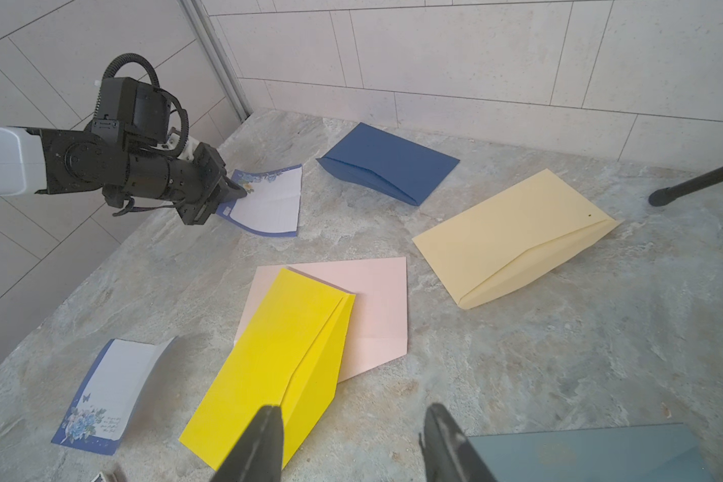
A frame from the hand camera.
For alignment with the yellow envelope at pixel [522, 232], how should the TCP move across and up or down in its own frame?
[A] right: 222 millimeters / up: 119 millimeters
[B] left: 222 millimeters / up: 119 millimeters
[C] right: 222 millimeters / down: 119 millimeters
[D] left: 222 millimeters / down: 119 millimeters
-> C
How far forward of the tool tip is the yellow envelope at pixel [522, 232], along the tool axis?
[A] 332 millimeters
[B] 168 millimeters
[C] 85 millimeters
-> A
